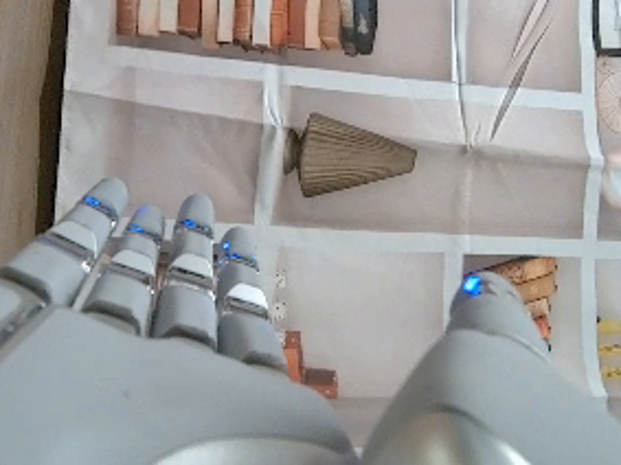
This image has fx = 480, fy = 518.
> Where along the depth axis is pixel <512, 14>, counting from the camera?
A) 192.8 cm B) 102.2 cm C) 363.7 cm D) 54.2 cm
D) 54.2 cm
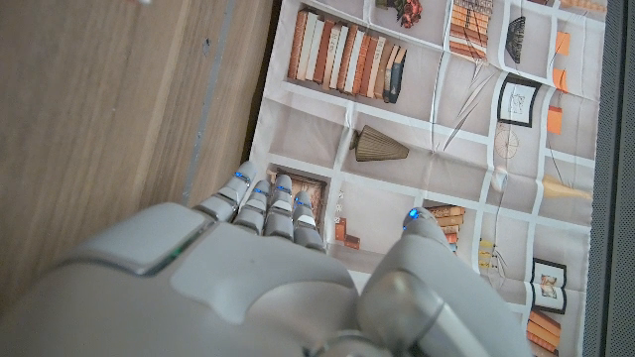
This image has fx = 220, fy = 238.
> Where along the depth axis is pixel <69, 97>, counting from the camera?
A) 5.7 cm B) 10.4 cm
B) 10.4 cm
